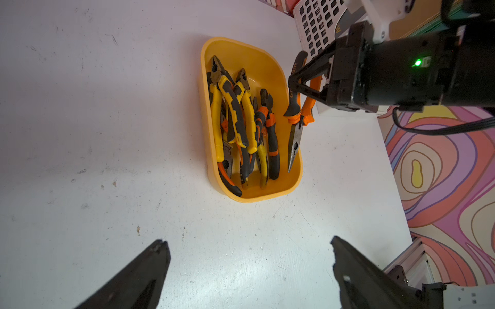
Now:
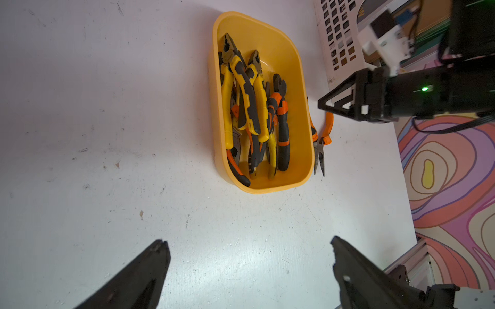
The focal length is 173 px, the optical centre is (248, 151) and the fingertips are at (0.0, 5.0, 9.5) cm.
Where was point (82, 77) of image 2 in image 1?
[80, 103]
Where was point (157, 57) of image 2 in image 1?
[150, 81]
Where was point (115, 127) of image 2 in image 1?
[111, 148]
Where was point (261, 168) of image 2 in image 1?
[252, 178]
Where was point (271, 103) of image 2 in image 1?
[259, 116]
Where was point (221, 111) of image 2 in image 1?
[211, 127]
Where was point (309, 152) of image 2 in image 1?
[298, 160]
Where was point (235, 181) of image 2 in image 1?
[227, 192]
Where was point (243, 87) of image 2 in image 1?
[231, 104]
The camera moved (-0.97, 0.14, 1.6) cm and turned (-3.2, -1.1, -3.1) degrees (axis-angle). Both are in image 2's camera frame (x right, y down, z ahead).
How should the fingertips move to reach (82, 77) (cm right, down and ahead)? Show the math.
Match in image 1: (80, 103)
Lens distortion: small
Corrected for the turn = (80, 103) rotated by (3.2, 1.1, 3.1) degrees = (86, 84)
Shift in y = 84 − 77 = 7 px, too small to triangulate
Depth by eye ≈ 20.3 cm
Right of the camera ≈ -19.5 cm
Down from the camera ≈ -8.2 cm
Offset = (right, down, depth) − fingertips = (-19.5, -8.2, 20.3) − (0.0, 5.0, 9.5) = (-19.5, -13.2, 10.8) cm
Between the fingers? no
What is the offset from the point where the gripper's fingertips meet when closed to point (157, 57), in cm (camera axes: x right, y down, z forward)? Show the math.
Match in image 1: (150, 81)
Lens distortion: small
Corrected for the turn = (150, 81) rotated by (3.2, 1.1, 3.1) degrees = (156, 65)
Shift in y = 65 − 57 = 8 px, too small to triangulate
Depth by eye ≈ 24.7 cm
Right of the camera ≈ -13.0 cm
Down from the camera ≈ -12.6 cm
Offset = (right, down, depth) − fingertips = (-13.0, -12.6, 24.7) − (0.0, 5.0, 9.5) = (-13.0, -17.6, 15.2) cm
Between the fingers? no
